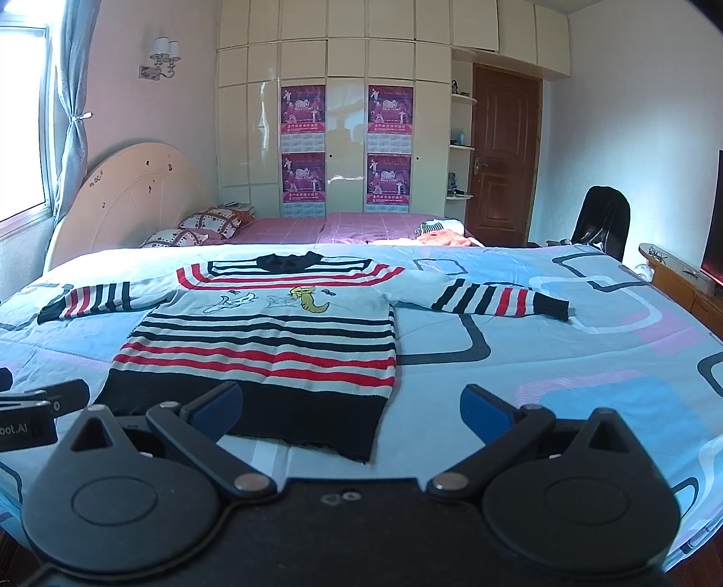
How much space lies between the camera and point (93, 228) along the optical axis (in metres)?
1.212

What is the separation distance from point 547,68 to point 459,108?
1069 mm

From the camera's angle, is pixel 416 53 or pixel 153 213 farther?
pixel 416 53

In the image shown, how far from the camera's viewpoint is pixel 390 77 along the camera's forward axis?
2402 millimetres

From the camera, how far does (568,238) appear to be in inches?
112.10

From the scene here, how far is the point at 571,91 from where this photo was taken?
7.662 ft

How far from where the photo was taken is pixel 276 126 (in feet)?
8.547

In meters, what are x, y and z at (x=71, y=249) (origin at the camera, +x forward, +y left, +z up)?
(1.072, 1.247, 0.260)

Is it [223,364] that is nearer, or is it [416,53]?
[223,364]

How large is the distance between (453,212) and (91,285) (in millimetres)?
3147

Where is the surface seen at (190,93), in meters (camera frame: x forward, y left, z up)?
(1.980, 1.276, 1.656)

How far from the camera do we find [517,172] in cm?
320.7

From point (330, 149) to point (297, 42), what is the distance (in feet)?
3.552

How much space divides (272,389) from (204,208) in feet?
8.367

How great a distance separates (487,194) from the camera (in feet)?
10.909

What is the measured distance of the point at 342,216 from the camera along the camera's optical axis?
2.319m

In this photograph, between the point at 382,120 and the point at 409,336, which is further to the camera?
the point at 382,120
